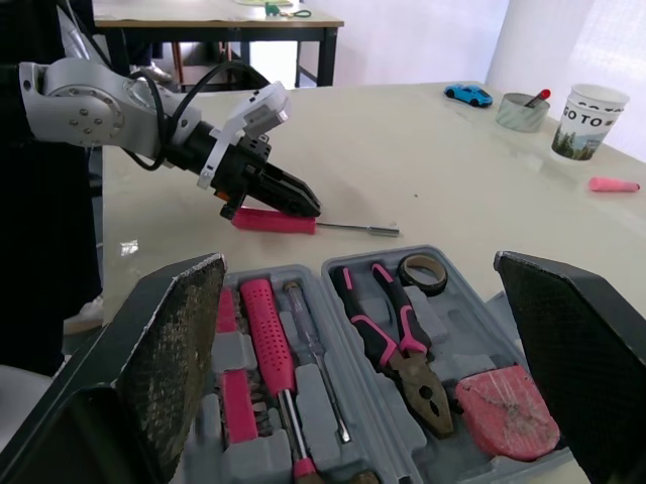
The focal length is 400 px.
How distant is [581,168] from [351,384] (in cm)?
56.0

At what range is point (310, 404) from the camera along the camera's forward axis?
0.808 feet

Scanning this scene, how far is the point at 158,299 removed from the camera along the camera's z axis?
67 mm

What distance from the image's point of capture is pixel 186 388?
0.238 ft

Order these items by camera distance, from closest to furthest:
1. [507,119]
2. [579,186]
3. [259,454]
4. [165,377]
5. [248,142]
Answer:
1. [165,377]
2. [259,454]
3. [248,142]
4. [579,186]
5. [507,119]

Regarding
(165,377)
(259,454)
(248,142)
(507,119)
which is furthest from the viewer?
(507,119)

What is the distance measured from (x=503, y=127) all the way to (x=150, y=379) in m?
0.779

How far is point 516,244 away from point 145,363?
0.447 meters

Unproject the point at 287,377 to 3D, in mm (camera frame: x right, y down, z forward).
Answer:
(-24, 89, 257)

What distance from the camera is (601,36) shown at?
0.704 meters

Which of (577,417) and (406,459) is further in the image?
(406,459)

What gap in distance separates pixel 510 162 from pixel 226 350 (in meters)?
0.524

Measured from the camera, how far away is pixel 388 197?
0.489 meters

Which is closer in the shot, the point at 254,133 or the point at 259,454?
the point at 259,454

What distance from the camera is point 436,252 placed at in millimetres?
369

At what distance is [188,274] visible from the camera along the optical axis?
0.252 feet

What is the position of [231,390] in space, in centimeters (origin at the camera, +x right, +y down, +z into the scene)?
(-5.8, 9.4, 24.6)

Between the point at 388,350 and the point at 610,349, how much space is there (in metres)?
0.225

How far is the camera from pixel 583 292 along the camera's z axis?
0.070 meters

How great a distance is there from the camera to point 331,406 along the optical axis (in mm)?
248

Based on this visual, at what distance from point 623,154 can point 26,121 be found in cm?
83.1

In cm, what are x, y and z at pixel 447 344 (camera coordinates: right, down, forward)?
(9.4, 7.9, 30.1)

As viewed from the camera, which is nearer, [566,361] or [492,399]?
[566,361]
